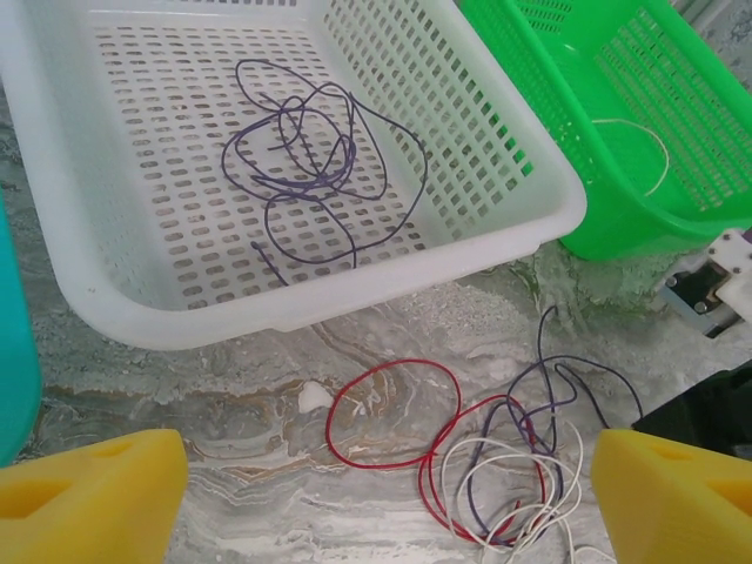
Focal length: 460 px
Input: To line up with the gripper, should the teal basket located at (19, 373) travel right or left across the picture?
Output: right
Input: compared to the teal basket located at (19, 373), is the white basket located at (126, 100) farther from or closer to the camera?
Output: farther
Input: Image question: is the teal basket located at (19, 373) up or down from the white basket located at (126, 100)?
Output: down
Input: Horizontally, is the white basket located at (126, 100) to the left or right of the gripper in the frame?
Output: left
